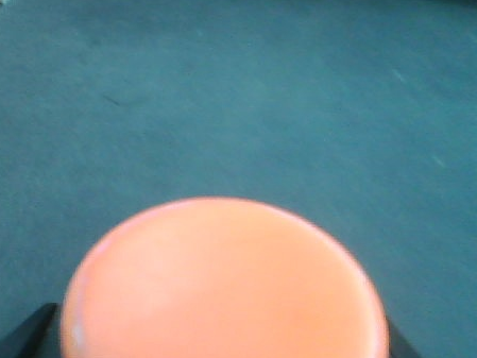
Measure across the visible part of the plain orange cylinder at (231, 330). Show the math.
Actual size ≈ 5.0 cm
Endpoints: (61, 330), (386, 330)
Size in the image = 386 - 61 = 325 px
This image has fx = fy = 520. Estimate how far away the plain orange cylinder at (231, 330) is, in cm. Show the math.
Distance = focal length · actual size / size in the image = 520 · 5.0 / 325 = 8.0 cm
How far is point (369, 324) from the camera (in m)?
0.081
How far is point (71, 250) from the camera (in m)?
0.329
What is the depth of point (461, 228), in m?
0.362
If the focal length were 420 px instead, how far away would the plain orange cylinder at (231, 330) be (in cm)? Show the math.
Distance = focal length · actual size / size in the image = 420 · 5.0 / 325 = 6.5 cm
